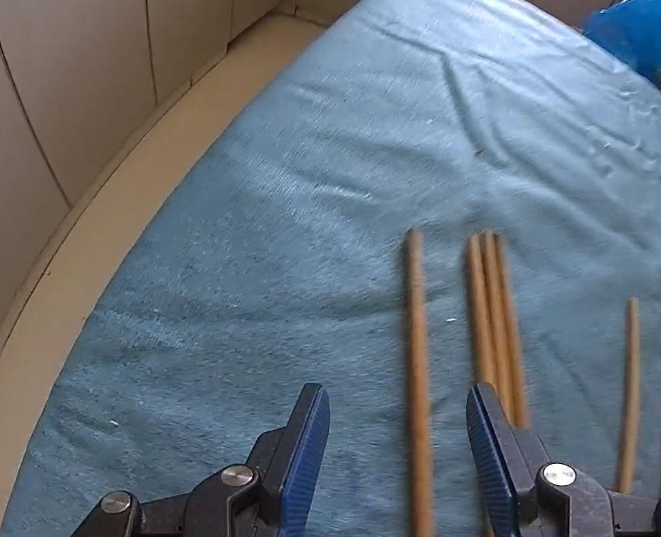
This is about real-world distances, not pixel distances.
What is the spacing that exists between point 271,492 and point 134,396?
9.9 centimetres

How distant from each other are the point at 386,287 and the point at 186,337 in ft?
0.298

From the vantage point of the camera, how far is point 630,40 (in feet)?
1.664

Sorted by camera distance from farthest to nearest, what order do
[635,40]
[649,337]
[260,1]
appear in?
[260,1] > [635,40] > [649,337]

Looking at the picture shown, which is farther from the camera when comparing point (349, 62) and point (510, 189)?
point (349, 62)

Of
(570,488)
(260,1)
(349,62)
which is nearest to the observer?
(570,488)

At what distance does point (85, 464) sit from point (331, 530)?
0.100 metres

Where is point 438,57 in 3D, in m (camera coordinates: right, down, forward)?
(0.077, -0.164, 0.287)

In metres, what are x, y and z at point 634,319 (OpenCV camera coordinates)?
(0.184, 0.030, 0.206)

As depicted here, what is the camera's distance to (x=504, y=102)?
10.95 inches

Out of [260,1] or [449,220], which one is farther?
[260,1]

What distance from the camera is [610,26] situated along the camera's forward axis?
0.486 meters

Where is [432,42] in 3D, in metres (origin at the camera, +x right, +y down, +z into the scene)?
(0.075, -0.184, 0.296)

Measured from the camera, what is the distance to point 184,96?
120.3 cm

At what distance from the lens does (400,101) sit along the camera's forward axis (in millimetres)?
251

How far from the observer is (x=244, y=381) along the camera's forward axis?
159 millimetres

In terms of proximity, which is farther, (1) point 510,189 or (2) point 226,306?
(1) point 510,189

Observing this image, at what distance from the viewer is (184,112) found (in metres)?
1.174

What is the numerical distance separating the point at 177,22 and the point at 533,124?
1.043 meters

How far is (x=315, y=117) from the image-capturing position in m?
0.231

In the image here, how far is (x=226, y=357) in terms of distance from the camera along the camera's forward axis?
0.531 ft

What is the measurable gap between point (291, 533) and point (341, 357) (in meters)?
0.102

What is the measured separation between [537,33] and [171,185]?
94.2 cm
